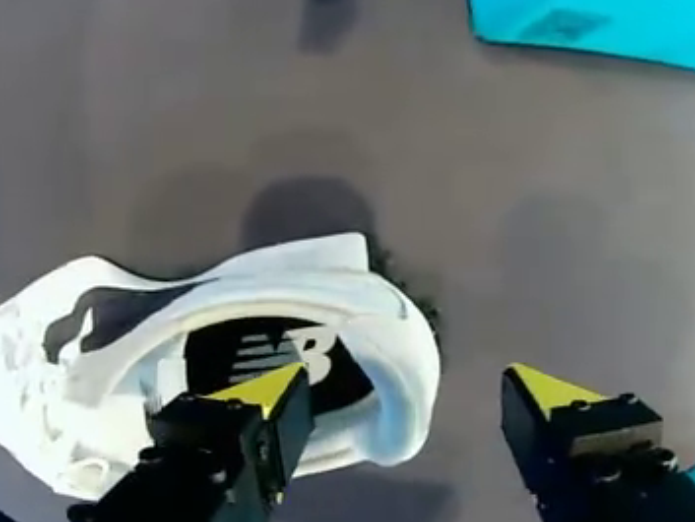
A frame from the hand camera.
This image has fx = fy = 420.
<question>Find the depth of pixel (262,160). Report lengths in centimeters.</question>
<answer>21.5 centimeters.</answer>
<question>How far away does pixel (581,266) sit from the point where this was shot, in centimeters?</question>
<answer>23.9 centimeters.</answer>
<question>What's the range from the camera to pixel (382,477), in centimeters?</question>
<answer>24.8 centimeters.</answer>
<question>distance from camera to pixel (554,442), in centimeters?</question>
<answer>7.4 centimeters.</answer>
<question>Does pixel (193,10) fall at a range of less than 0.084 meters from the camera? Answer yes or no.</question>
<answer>No.</answer>
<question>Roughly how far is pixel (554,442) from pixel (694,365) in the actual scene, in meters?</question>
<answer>0.327 meters.</answer>
